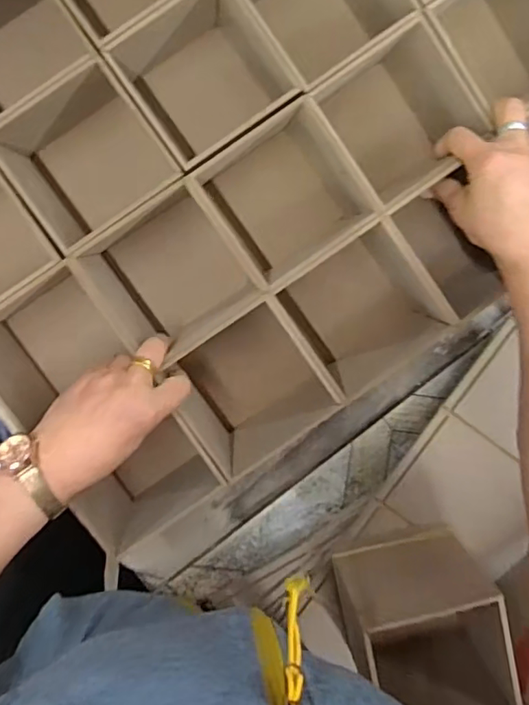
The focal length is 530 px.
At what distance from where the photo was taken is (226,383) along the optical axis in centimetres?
53.2

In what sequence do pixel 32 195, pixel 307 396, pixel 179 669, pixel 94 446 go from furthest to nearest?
pixel 307 396 → pixel 32 195 → pixel 94 446 → pixel 179 669

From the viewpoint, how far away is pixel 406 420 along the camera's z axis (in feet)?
1.85

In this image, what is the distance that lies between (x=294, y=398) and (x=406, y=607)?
0.19 metres

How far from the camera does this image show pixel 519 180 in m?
0.37

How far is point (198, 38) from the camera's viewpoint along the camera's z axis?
457 millimetres

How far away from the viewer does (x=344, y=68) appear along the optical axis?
0.39 meters

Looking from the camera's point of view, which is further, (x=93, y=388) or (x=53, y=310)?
(x=53, y=310)

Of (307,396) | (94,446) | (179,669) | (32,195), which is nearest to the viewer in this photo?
(179,669)

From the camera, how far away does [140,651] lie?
0.29m

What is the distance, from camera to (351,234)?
0.42 metres

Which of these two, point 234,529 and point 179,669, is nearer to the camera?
point 179,669

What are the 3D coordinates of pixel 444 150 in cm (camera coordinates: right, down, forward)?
(14.5, -16.7, 41.8)

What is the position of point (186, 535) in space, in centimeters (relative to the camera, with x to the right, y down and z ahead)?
(-8.2, 17.9, 57.7)

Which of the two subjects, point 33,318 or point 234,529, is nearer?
point 33,318

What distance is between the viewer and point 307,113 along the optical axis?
39.1cm

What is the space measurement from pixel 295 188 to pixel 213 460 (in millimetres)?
263

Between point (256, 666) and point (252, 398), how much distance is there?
267mm

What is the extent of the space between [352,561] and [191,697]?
284 millimetres

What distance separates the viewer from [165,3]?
365mm

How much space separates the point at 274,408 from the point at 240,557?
0.513 ft

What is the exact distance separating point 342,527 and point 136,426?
0.27 m

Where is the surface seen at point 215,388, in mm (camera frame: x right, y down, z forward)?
(-50, 30, 533)
